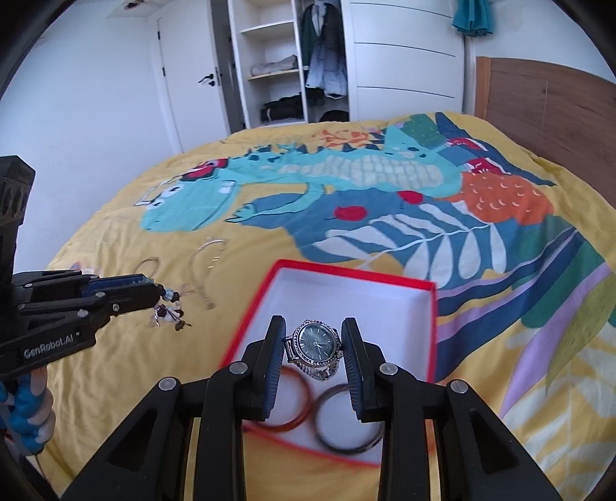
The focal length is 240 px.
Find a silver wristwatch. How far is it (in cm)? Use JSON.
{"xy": [316, 345], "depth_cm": 10.7}
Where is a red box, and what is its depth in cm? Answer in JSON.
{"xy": [347, 272], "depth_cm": 29.0}
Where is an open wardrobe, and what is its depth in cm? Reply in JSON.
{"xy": [285, 69], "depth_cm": 114.3}
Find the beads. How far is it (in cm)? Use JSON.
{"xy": [169, 312], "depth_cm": 15.1}
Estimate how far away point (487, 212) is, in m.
0.363
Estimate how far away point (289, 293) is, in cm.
31.9
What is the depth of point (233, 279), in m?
0.348
